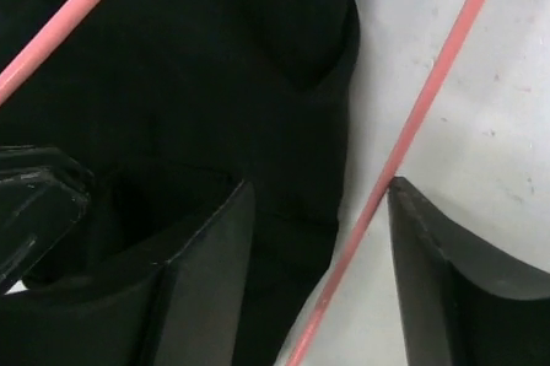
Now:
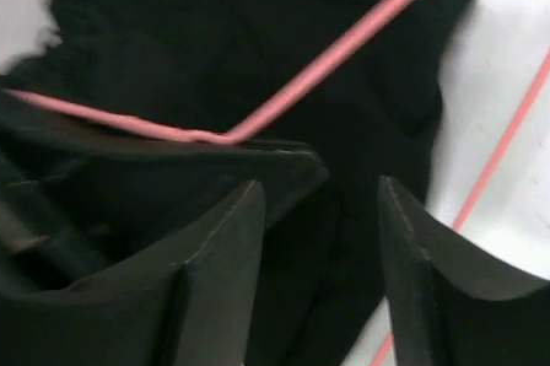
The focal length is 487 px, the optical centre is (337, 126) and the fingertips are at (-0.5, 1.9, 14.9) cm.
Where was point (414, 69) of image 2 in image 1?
out of view
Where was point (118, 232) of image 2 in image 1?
out of view
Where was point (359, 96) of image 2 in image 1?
[224, 34]
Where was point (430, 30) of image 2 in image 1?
out of view
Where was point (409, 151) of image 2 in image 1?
[303, 109]
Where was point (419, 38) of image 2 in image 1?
out of view
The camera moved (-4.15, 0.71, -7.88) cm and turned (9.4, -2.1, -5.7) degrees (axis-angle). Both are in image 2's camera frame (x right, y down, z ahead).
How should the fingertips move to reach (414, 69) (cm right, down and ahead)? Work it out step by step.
Same point in image 1: out of view, so can't triangulate
Estimated depth: about 25.4 cm
Right of the camera = (x - centre x) * depth / focal length = (414 - 337) * 25.4 / 487 = 4.0 cm
Down from the camera = (y - centre y) * depth / focal length = (69 - 126) * 25.4 / 487 = -3.0 cm
Offset = (right, down, depth) - fingertips = (4.0, -3.0, 25.4) - (-0.5, 1.9, 14.9) = (4.5, -4.9, 10.5) cm
Would the fingertips close on that exact spot? no
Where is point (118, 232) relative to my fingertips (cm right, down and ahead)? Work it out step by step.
Same point in image 1: out of view, so can't triangulate
Estimated depth: about 16.5 cm
Right of the camera = (x - centre x) * depth / focal length = (118 - 337) * 16.5 / 487 = -7.4 cm
Down from the camera = (y - centre y) * depth / focal length = (232 - 126) * 16.5 / 487 = 3.6 cm
Offset = (right, down, depth) - fingertips = (-7.4, 3.6, 16.5) - (-0.5, 1.9, 14.9) = (-6.9, 1.7, 1.6) cm
Would the fingertips close on that exact spot? no
